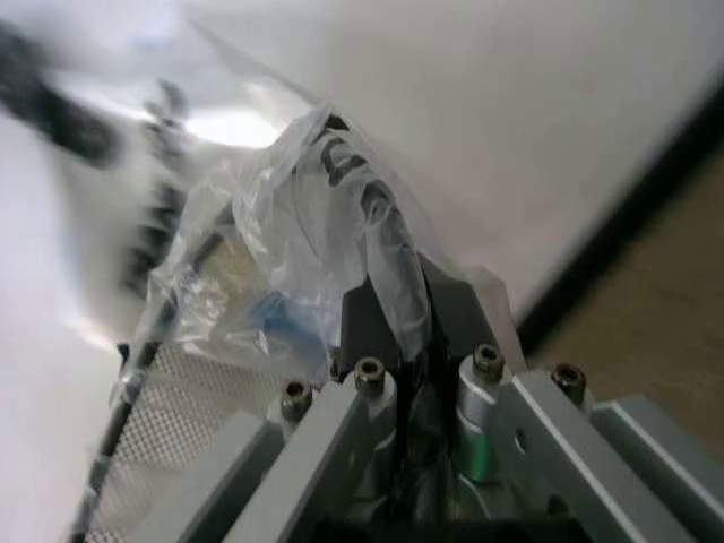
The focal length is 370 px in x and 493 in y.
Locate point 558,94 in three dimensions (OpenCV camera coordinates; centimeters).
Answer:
(19.7, -13.3, 35.9)

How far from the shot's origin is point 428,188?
1.279 feet

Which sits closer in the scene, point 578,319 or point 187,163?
point 187,163

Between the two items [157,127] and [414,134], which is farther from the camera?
[414,134]

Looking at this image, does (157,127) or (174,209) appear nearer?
(157,127)

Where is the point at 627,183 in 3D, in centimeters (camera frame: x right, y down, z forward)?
(28.7, -7.3, 38.8)

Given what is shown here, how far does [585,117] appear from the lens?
1.203 ft

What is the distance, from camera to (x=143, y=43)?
13.28 inches

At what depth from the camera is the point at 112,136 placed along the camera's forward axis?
362 millimetres

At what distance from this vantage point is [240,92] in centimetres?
28.3

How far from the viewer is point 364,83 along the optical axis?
13.98 inches

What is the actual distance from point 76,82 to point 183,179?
0.383 feet

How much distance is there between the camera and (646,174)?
0.385 metres

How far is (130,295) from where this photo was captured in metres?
0.375

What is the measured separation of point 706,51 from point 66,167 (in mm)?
632

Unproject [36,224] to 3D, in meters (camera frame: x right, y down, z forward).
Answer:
(-0.360, -0.042, 0.406)

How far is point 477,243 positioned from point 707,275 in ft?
0.675

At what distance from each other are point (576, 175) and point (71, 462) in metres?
0.731

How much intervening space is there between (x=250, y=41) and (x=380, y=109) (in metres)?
0.132

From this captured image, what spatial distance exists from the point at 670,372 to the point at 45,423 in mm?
750

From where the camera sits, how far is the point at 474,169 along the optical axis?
1.259ft
